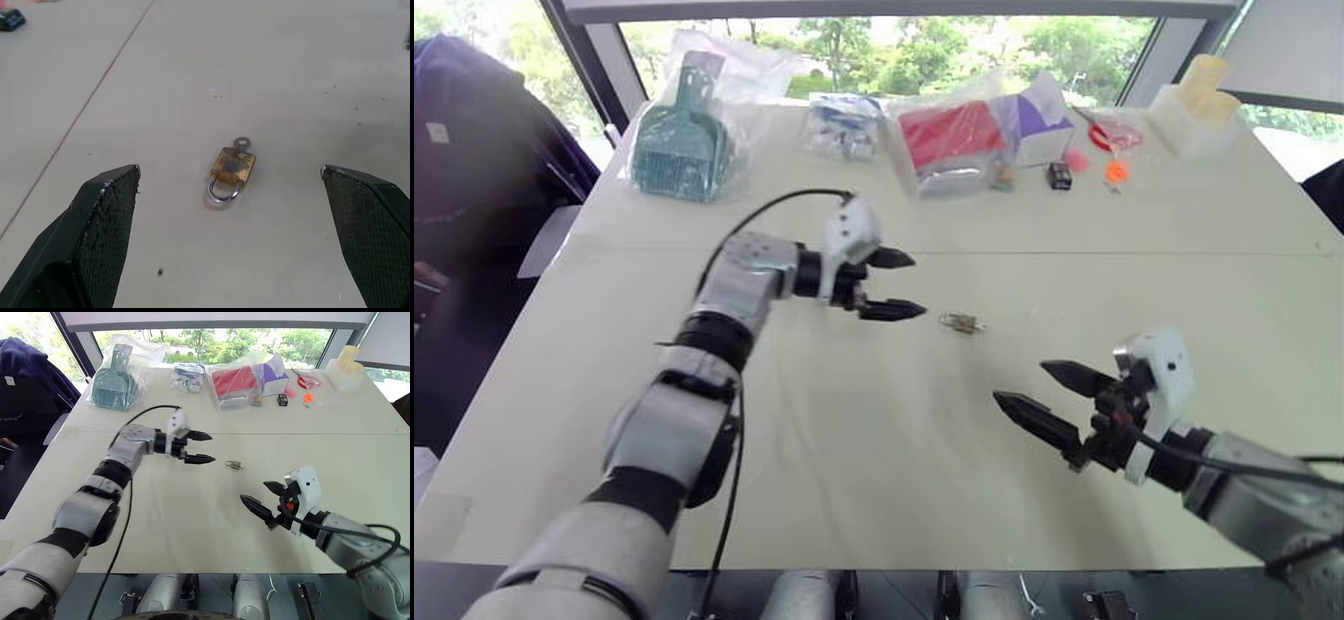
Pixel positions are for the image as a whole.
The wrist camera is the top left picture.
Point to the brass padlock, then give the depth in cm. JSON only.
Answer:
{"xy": [230, 173], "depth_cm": 17.8}

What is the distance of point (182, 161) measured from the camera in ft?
0.628

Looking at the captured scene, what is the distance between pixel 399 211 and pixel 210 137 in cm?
14.7

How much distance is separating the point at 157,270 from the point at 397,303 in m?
0.097

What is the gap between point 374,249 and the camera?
0.073m

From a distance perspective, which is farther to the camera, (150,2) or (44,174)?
(150,2)

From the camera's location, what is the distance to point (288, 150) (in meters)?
0.199

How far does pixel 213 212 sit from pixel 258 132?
0.074m

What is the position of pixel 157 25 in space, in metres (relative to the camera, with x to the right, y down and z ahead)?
(-0.054, -0.144, 0.328)

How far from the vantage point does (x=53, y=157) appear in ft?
0.639

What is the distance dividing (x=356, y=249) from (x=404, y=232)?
2.0 cm

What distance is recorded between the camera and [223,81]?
0.253 m

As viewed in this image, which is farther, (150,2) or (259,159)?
(150,2)

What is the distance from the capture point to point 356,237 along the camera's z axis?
81mm

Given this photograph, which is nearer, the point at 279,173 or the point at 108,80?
the point at 279,173

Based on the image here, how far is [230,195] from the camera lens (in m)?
0.172

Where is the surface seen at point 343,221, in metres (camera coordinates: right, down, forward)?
(0.042, 0.020, 0.089)

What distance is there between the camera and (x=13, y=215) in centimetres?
16.6
